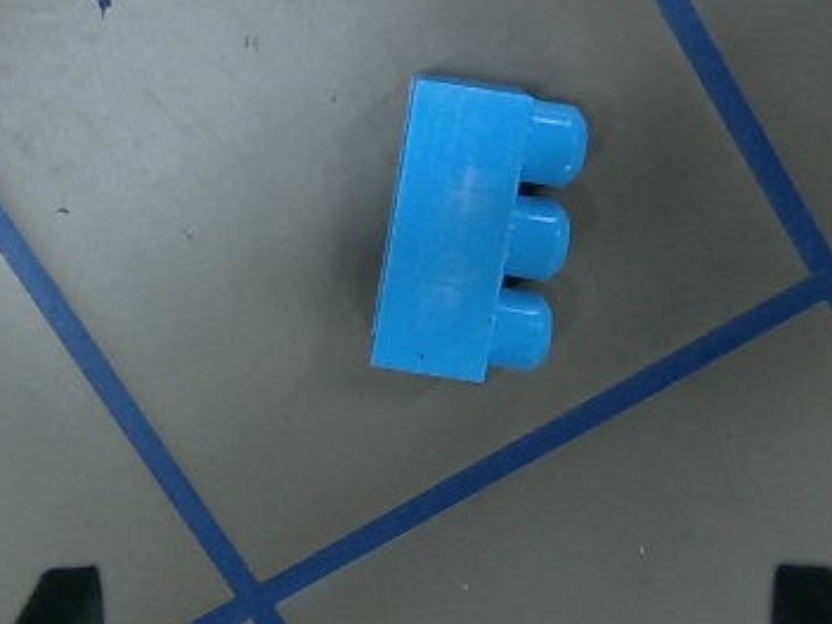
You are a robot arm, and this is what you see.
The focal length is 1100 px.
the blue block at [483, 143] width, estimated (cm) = 5.8
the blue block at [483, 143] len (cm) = 9.6
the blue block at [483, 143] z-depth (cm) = 34.4
